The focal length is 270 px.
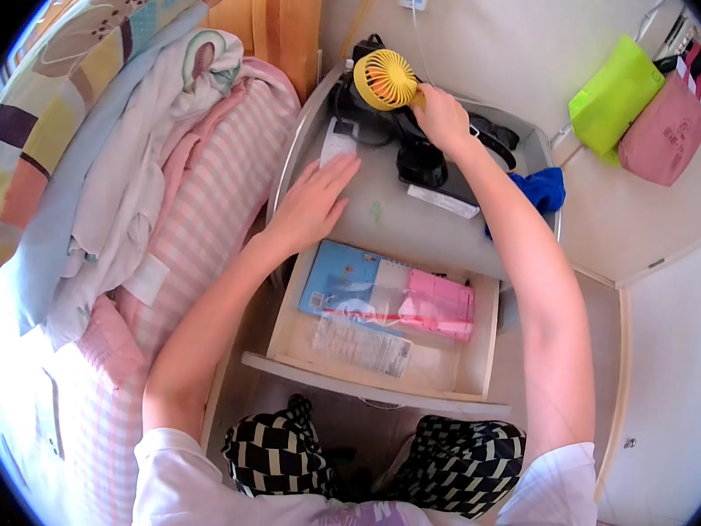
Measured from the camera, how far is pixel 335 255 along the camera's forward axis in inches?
24.03

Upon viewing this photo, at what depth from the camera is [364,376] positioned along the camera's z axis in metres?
0.521

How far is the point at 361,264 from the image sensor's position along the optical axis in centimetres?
60.2

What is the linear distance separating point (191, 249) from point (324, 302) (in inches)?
12.30

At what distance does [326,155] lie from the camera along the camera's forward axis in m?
0.397

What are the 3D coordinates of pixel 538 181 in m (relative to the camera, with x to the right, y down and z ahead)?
(0.343, -0.152, 0.395)

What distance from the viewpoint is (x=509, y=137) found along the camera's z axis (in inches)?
19.88

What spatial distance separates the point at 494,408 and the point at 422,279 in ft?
1.021

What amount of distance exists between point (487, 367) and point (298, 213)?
0.428m

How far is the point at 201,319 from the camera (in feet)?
0.863

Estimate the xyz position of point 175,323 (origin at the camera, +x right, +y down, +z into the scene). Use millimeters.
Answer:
(-221, 75, 282)

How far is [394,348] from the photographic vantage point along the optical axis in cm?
54.2

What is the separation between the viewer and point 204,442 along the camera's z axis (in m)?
0.355

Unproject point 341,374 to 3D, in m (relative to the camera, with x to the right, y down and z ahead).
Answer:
(-0.020, 0.227, 0.522)

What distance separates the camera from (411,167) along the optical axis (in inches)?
14.90

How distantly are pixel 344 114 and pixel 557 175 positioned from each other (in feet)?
1.429
